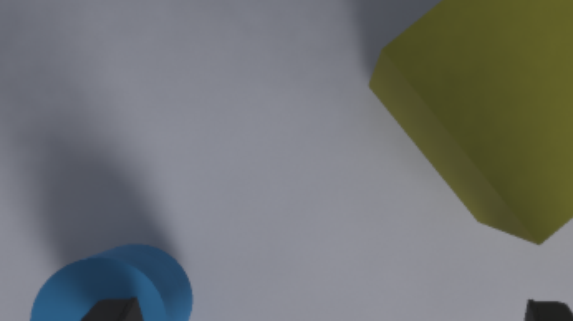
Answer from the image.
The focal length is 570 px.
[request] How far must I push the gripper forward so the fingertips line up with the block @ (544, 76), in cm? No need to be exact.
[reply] 1 centimeter
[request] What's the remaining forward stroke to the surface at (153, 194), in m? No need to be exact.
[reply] 0.03 meters
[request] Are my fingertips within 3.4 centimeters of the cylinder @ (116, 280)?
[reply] Nope
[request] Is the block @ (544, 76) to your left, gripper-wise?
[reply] Nope
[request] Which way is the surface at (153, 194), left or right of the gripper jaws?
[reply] Left
